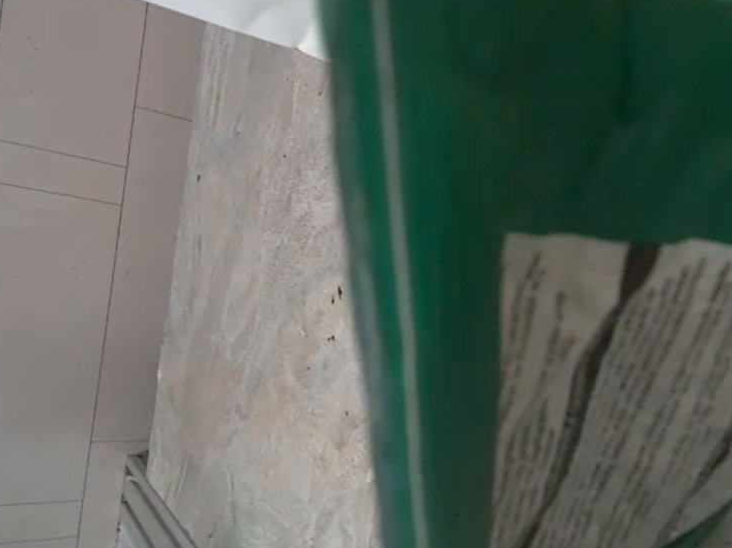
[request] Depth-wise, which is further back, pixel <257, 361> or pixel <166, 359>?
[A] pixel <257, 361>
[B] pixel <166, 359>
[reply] [B] pixel <166, 359>
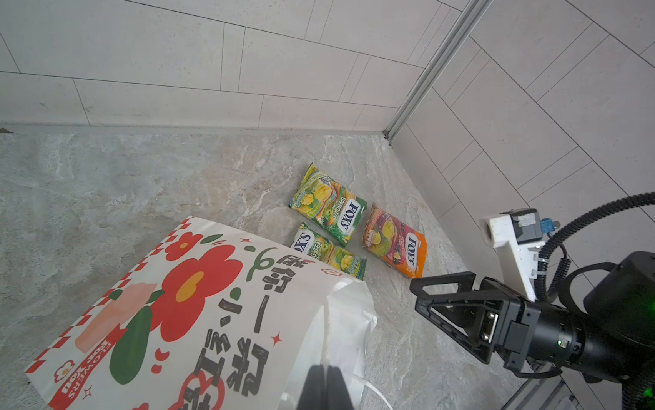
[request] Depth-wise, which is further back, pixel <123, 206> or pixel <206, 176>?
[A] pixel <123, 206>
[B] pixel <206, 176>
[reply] [B] pixel <206, 176>
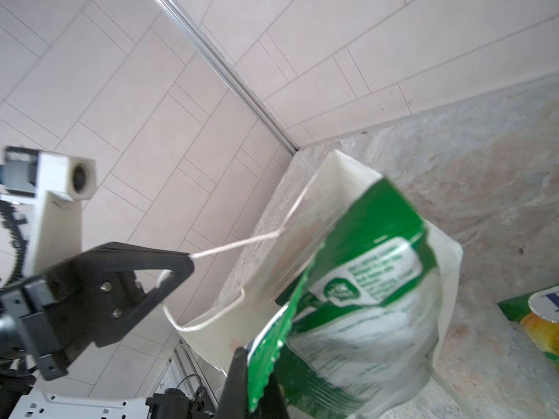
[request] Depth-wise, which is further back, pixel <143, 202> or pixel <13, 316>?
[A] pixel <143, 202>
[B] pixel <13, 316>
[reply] [A] pixel <143, 202>
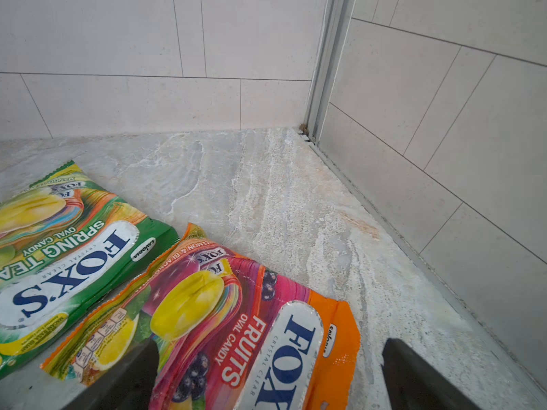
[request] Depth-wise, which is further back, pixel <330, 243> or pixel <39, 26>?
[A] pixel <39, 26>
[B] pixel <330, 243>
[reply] [A] pixel <39, 26>
